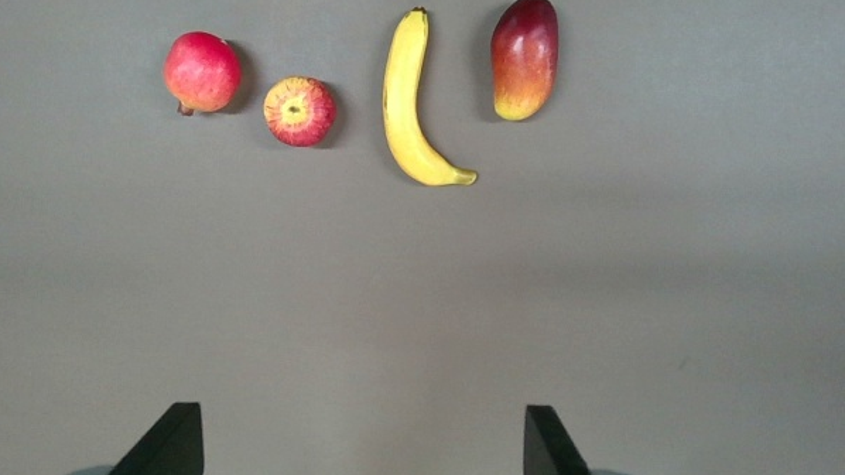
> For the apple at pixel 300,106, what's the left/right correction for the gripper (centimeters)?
left: 8.8
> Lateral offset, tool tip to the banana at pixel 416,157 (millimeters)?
right: 29
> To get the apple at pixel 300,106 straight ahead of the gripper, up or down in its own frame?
up
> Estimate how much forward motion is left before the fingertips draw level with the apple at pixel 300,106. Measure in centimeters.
40.1
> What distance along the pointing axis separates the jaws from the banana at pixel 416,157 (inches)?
16.8
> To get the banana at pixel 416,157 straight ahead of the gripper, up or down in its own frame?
up
